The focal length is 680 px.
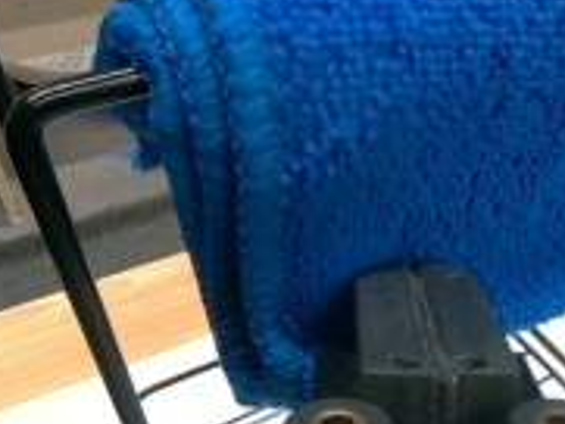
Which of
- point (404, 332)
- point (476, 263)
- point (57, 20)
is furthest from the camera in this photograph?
point (57, 20)

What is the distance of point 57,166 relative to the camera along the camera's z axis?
1589 mm

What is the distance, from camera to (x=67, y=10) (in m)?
1.30

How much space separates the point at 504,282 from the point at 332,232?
4.4 centimetres

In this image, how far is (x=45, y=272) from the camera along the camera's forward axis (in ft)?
4.38

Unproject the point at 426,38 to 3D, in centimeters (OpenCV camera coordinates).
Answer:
(2.3, -2.7, 10.7)

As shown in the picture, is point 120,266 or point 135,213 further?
point 135,213

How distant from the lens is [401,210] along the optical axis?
0.358 feet

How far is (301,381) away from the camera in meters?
0.12

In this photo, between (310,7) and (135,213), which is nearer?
(310,7)

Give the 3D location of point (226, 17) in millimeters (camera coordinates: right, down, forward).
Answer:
(-8, -28, 104)

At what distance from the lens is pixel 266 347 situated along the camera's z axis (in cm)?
12.1

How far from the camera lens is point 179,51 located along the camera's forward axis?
0.10 meters

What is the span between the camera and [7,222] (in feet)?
4.70

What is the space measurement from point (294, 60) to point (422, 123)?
0.02 meters

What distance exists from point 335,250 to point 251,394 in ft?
0.12

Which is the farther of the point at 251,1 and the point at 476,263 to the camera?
the point at 476,263

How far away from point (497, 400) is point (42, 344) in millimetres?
388

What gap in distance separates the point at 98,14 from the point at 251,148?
4.344 feet

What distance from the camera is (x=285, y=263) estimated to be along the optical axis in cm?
11.5

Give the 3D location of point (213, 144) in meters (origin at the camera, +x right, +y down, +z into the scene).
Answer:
(-0.010, -0.010, 0.106)

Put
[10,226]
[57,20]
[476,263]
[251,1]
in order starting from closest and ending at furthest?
[251,1] → [476,263] → [57,20] → [10,226]
